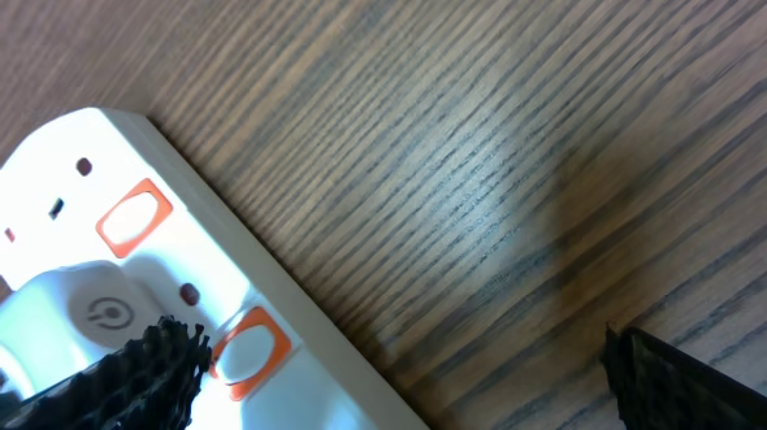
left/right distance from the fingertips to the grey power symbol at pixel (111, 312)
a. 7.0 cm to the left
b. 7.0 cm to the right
a
